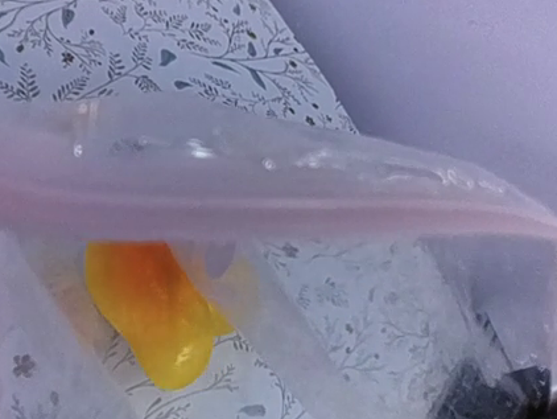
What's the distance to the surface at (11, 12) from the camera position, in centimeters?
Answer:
approximately 35.8cm
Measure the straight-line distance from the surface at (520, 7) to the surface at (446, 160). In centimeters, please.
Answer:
approximately 25.5cm
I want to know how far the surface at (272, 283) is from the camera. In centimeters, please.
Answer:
approximately 42.0cm
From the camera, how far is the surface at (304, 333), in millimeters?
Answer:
approximately 417mm
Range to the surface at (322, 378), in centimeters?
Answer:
approximately 40.6cm
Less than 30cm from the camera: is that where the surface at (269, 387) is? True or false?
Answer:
false
